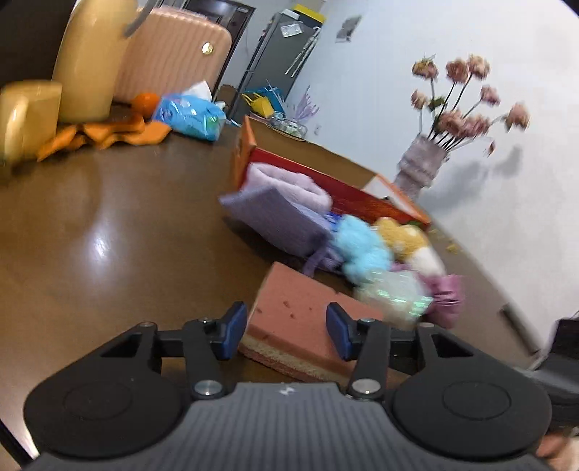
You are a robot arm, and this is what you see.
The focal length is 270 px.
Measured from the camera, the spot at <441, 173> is 37.5 inches away.
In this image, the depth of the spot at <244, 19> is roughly 132.6 inches.
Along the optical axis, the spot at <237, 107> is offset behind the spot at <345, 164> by 91.0 inches.
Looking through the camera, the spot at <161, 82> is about 18.4 inches away.
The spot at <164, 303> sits 6.5 inches from the camera.
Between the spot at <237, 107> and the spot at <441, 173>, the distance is 104.0 inches.
